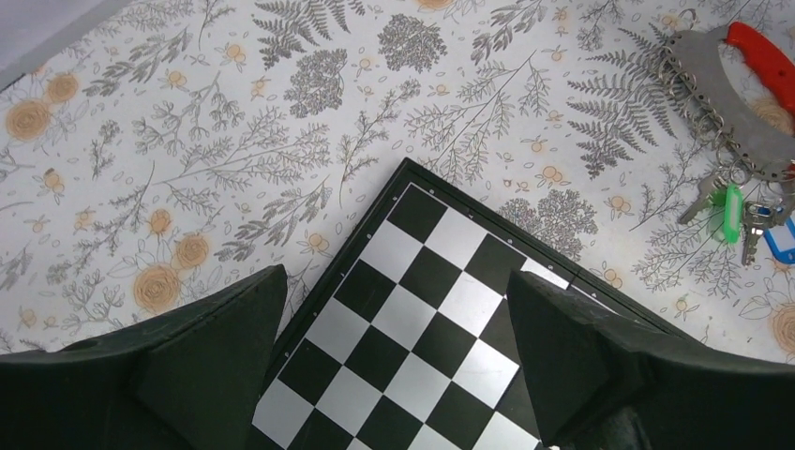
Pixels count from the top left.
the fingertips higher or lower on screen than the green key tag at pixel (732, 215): Lower
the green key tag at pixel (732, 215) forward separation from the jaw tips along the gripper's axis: 12.9cm
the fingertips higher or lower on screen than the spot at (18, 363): Higher
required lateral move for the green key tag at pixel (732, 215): Right
